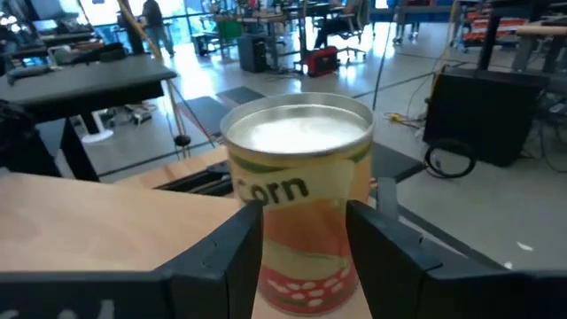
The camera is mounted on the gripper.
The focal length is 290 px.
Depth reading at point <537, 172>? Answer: Point <537, 172> appears at a camera distance of 183 cm.
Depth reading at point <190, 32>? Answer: Point <190, 32> appears at a camera distance of 500 cm.
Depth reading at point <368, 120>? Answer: Point <368, 120> appears at a camera distance of 13 cm.
